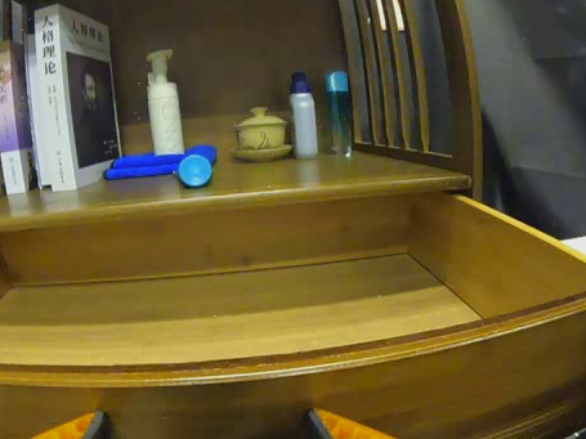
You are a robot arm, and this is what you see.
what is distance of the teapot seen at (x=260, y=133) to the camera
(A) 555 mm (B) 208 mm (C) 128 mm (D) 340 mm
A
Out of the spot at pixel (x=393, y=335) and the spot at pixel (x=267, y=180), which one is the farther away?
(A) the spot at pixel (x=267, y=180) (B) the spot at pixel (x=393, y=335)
A
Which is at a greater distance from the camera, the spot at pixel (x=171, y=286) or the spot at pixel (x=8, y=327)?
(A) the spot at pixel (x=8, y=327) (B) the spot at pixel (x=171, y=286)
B
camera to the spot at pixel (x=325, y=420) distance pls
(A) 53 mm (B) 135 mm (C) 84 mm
B
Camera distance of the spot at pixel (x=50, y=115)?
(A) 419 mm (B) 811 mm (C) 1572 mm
A
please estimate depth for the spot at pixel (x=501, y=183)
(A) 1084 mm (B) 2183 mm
A
